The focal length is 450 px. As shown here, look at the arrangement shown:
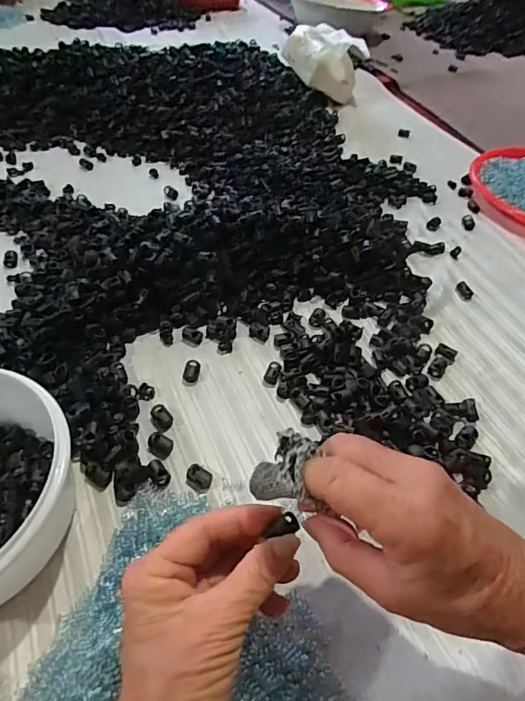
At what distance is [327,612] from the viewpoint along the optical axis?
298mm

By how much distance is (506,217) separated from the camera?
0.595 meters

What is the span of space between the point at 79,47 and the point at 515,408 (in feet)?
2.635

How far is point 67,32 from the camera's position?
1009 millimetres

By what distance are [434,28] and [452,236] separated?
2.599 ft

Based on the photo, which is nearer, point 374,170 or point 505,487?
point 505,487

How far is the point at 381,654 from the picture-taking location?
284 mm

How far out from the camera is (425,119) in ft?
2.533

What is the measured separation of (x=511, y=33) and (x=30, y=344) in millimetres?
1155

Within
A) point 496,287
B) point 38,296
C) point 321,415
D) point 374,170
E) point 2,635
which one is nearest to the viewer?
point 2,635

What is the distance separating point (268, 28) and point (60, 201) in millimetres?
802

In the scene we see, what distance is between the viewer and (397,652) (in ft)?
0.934

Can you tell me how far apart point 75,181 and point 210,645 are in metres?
0.592

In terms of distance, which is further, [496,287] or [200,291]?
[496,287]

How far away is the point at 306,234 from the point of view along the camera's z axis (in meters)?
0.498

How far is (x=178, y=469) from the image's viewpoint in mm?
357

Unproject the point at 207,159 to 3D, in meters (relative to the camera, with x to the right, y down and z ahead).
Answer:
(-0.078, -0.272, 0.636)

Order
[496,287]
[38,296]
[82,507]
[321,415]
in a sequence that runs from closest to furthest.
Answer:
1. [82,507]
2. [321,415]
3. [38,296]
4. [496,287]

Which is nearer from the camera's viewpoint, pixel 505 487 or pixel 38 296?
pixel 505 487

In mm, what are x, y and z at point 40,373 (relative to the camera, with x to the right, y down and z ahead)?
(-188, 19, 377)

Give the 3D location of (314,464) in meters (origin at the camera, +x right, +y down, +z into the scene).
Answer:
(0.024, 0.053, 0.209)

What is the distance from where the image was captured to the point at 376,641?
0.947 feet

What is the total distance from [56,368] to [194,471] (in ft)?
0.488
